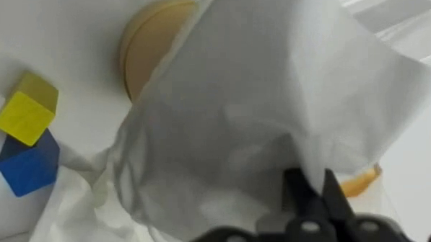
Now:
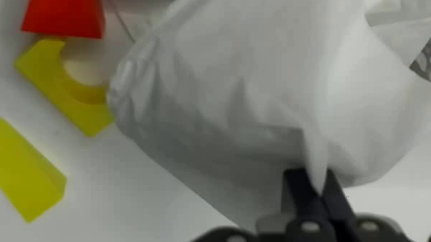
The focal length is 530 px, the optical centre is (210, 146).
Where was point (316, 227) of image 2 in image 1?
on the gripper
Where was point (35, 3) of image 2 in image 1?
out of view
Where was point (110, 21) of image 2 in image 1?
out of view
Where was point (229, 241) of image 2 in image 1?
on the gripper
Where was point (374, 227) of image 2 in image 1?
on the gripper
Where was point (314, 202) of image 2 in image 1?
on the gripper
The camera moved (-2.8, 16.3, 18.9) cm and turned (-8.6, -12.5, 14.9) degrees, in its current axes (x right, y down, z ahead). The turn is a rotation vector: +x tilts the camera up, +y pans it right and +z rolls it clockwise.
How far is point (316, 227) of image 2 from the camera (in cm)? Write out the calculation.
In image 1: it moves with the camera, so can't triangulate
Depth ≈ 12.7 cm
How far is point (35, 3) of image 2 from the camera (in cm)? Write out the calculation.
In image 1: out of view, so can't triangulate
Depth ≈ 26.0 cm
